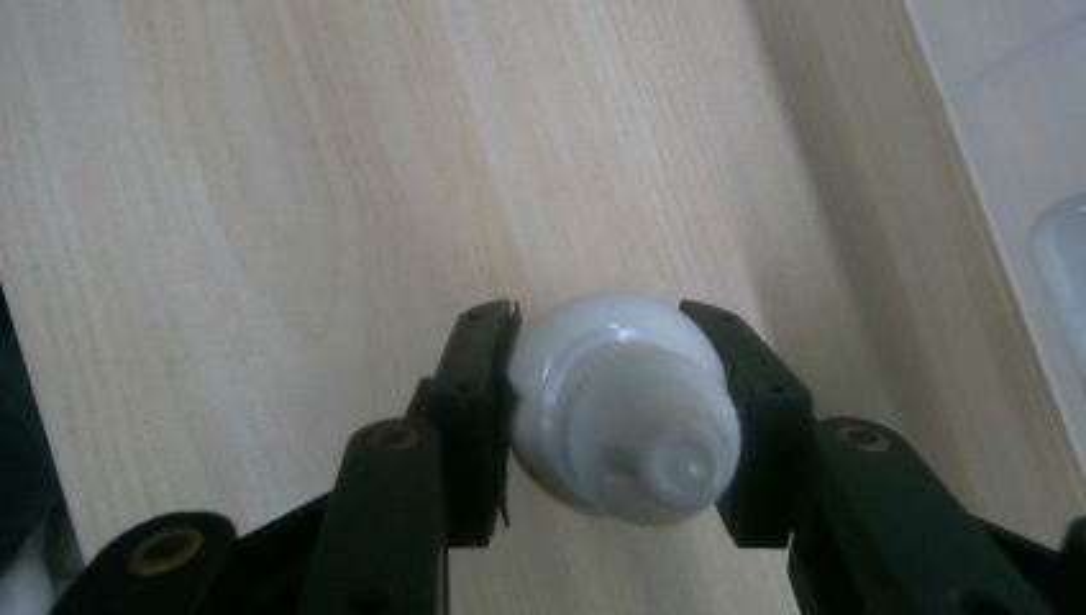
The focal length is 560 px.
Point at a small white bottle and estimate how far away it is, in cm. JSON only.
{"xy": [623, 416], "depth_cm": 6.9}
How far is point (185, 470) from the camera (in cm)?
12.3
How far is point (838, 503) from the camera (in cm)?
6.2
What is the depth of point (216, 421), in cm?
12.4
